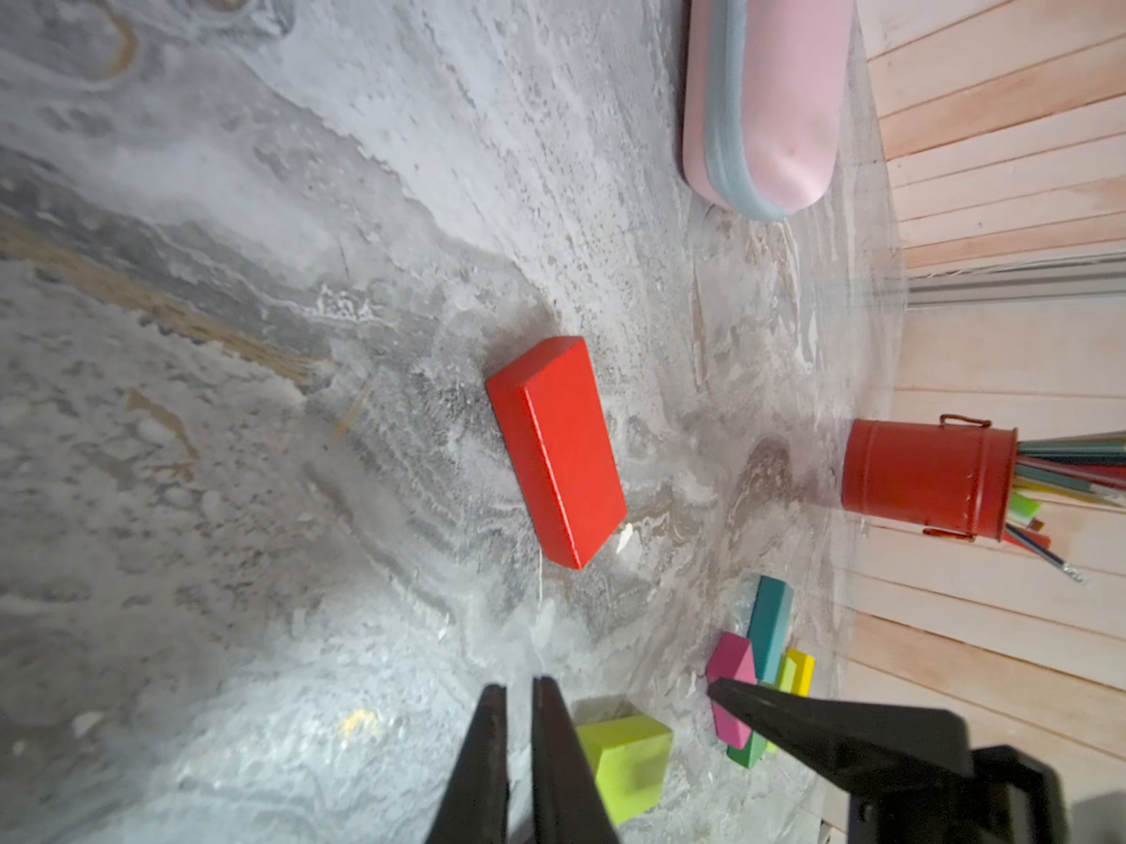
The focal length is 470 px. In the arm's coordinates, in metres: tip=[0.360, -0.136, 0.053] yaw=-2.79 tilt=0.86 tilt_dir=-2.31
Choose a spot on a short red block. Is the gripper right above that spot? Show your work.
Short red block: at (545, 394)
Where the gripper would land: (417, 632)
Offset right in the picture ≈ 0.029 m
Offset up in the picture ≈ 0.056 m
Picture right, in the arm's axes = (cos(yaw), sin(yaw)) = (cos(-2.79), sin(-2.79)) = (-0.939, -0.344)
Picture up, in the arm's axes = (-sin(yaw), cos(yaw)) = (0.344, -0.939)
Move = offset right × picture right + offset up × picture up = 0.029 × (-0.939, -0.344) + 0.056 × (0.344, -0.939) = (-0.008, -0.063) m
New position = tip + move = (0.360, -0.136) + (-0.008, -0.063) = (0.352, -0.199) m
Length of the move = √((-0.008)² + (-0.063)²) = 0.064 m
Lined up (within 0.02 m)? 0.064 ≥ 0.02, so no
